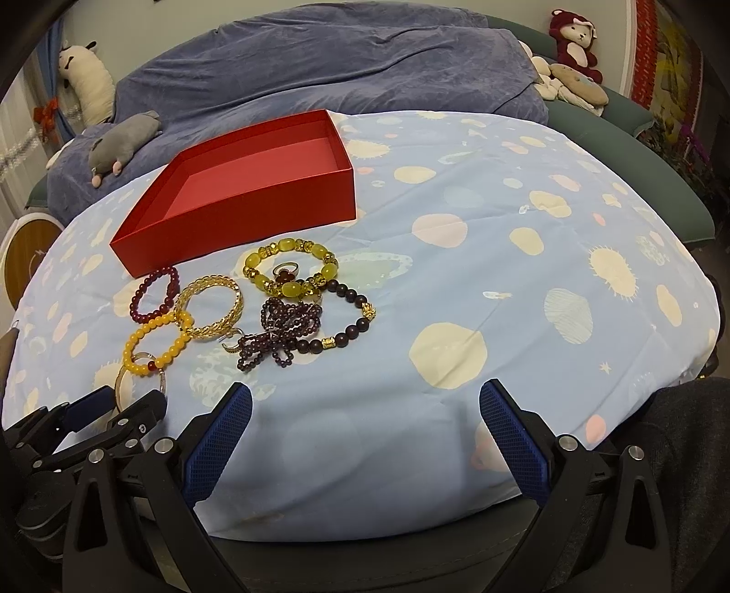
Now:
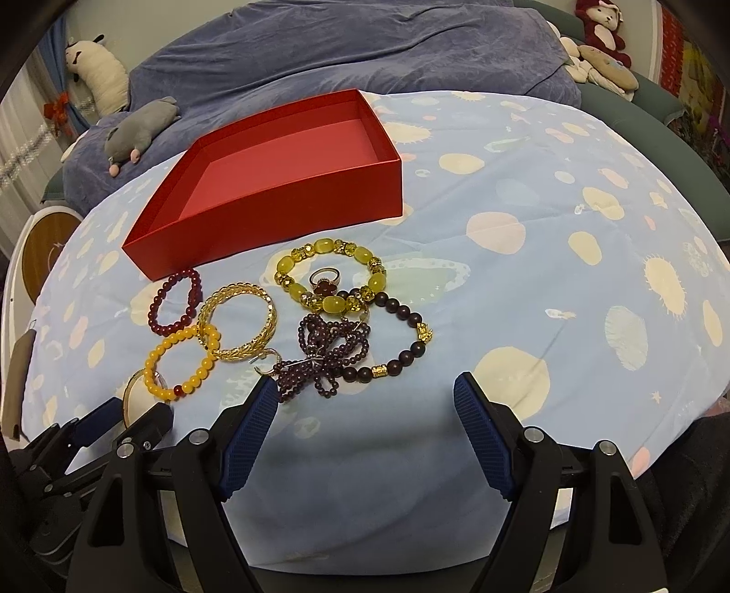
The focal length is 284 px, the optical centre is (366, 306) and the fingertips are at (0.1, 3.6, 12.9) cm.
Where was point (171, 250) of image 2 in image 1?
[153, 250]
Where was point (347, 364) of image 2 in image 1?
[300, 336]
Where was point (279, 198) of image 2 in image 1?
[248, 204]
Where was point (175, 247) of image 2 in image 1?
[156, 248]
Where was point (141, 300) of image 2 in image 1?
[123, 295]
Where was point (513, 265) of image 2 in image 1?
[453, 256]
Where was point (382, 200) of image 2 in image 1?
[337, 206]
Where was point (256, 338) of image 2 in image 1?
[224, 318]
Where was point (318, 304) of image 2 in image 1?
[278, 289]
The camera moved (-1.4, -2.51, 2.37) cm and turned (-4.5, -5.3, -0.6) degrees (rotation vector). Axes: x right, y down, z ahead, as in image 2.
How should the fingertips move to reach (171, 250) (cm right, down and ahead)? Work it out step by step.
In image 1: (153, 250)
Lens distortion: too large to triangulate
Depth ≈ 19.2 cm
Right of the camera ≈ -16.2 cm
Down from the camera ≈ -4.7 cm
From the fingertips = (right, down, depth) − fingertips = (-16.2, -4.7, 19.2) − (0.1, 3.6, 12.9) = (-16.3, -8.3, 6.3) cm
Would the fingertips close on that exact spot? no
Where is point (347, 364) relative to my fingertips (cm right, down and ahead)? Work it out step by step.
In image 1: (300, 336)
Lens distortion: small
Corrected for the turn = (300, 336) rotated by (4.5, 5.3, 0.6) degrees = (327, 313)
Parallax in y = 313 − 364 = -51 px
Pixels from centre = 313 − 306 = 7 px
Depth = (focal length × move down − pixels from centre × move ahead) / parallax = (284 × (-2.51) − 7 × 2.37) / (-51) = (-712.84 − 16.59) / (-51) = -729.43 / (-51) = 14.3 cm
Right of the camera = (x − centre x) × depth / focal length = (347 − 366) × 14.3 / 284 = -1.0 cm
Down from the camera = (y − centre y) × depth / focal length = (364 − 306) × 14.3 / 284 = 2.9 cm
From the fingertips = (right, down, depth) − fingertips = (-1.0, 2.9, 14.3) − (0.1, 3.6, 12.9) = (-1.1, -0.7, 1.4) cm
Would the fingertips close on that exact spot? no
